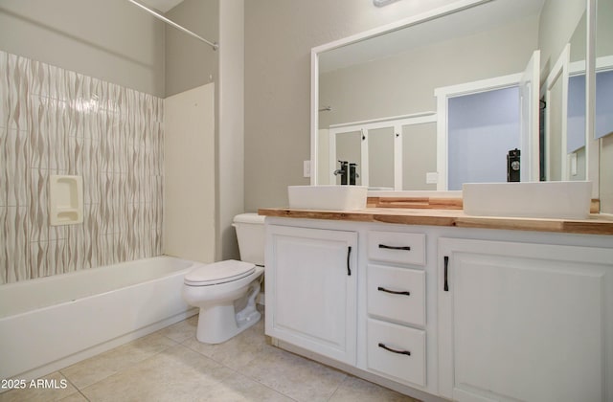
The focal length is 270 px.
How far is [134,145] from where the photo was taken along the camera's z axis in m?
2.37

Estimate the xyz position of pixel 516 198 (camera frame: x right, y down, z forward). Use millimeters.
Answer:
(786, -9, 1021)

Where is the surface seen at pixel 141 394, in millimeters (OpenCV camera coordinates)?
(-747, 877, 1236)

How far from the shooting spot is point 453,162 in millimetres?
1461

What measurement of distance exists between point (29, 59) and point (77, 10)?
1.81 ft

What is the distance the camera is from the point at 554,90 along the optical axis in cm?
124

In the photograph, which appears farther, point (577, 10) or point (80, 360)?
point (80, 360)

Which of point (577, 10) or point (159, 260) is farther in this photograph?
point (159, 260)

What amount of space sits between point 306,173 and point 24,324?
1.70 metres

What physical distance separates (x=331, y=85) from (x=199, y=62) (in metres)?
1.24

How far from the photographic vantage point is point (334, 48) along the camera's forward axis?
183cm

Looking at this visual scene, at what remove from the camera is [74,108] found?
2010 mm

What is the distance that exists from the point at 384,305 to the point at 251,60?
212 centimetres

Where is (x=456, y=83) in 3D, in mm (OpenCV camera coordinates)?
(796, -623, 1452)

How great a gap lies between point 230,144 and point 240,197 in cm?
45

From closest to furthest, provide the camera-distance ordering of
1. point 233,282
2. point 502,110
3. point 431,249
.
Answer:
point 431,249 < point 502,110 < point 233,282

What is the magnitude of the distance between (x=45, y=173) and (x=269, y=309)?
180 cm

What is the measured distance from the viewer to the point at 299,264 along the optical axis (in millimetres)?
1397

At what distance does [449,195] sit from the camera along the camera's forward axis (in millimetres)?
1462

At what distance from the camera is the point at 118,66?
7.47 ft

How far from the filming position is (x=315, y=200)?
1.43m

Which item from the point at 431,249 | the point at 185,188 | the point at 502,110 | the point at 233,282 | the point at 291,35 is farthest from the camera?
the point at 185,188
